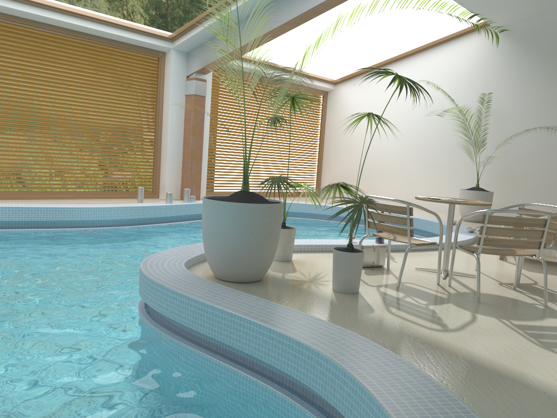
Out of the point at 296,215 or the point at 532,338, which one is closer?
the point at 532,338

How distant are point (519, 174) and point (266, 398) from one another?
9431mm

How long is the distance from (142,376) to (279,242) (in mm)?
2244

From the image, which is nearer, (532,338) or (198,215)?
(532,338)

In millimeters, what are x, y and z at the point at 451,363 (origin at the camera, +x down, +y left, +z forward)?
(800, -898, 2501)

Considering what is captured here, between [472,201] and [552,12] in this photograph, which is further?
[552,12]

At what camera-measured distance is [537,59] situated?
32.6ft

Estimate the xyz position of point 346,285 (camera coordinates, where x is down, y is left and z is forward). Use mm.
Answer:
(585, -518, 3693)

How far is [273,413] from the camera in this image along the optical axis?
7.79ft

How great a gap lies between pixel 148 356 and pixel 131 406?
23.3 inches

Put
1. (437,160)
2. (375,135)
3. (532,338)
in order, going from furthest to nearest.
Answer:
(375,135), (437,160), (532,338)

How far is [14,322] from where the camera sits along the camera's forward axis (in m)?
3.34

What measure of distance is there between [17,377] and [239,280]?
1664mm

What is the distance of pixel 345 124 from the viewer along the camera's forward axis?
524 inches

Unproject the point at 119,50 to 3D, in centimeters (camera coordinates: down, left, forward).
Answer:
(-311, 311, 945)

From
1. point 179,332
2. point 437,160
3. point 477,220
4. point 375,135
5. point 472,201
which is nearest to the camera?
point 179,332

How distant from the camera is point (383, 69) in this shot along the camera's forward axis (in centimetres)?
318

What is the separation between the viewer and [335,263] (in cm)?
373

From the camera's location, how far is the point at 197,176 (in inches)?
400

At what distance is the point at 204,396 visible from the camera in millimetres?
2498

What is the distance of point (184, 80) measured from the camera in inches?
394

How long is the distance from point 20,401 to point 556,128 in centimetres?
1039

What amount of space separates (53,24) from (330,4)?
4710mm
